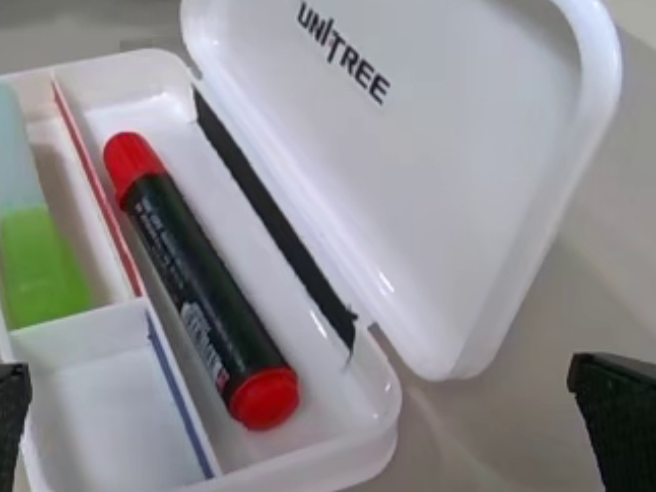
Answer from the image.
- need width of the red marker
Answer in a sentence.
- My estimate is 1.5 centimetres.
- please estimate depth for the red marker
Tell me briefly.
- 19.1 centimetres from the camera.
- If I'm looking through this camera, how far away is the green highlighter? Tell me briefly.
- 20.6 centimetres, roughly.
